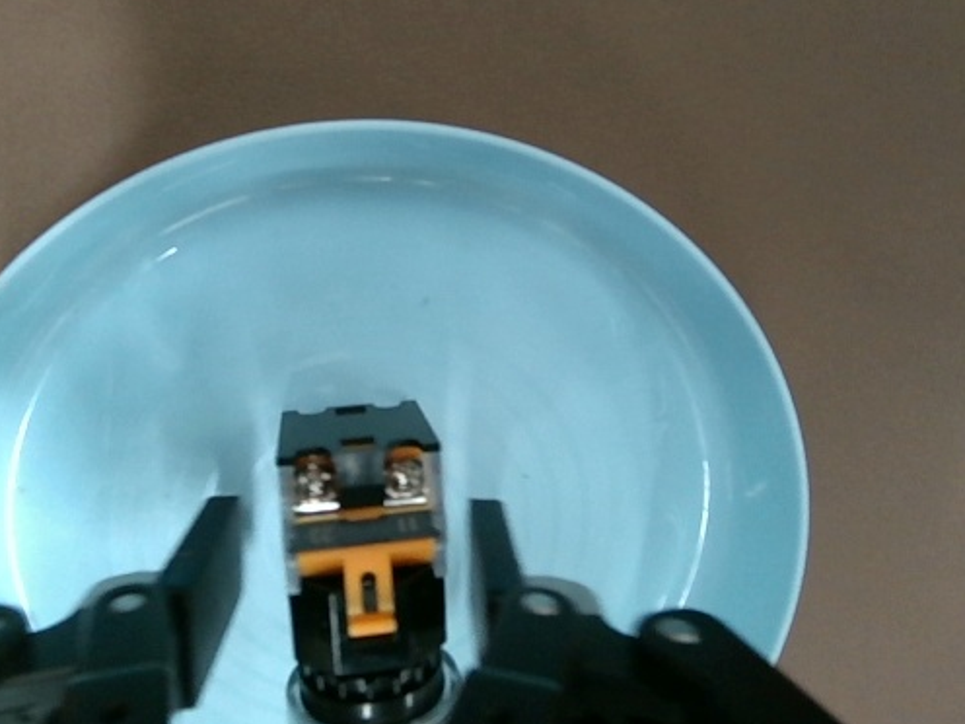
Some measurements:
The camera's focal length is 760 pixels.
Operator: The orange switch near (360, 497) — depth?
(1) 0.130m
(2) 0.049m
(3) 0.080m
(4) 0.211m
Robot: (1)
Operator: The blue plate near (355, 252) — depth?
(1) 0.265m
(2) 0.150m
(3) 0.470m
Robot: (2)
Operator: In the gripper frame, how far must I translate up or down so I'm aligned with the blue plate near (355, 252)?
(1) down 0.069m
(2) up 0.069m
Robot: (2)
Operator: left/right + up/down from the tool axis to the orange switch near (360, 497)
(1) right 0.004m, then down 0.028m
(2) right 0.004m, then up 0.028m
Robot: (2)
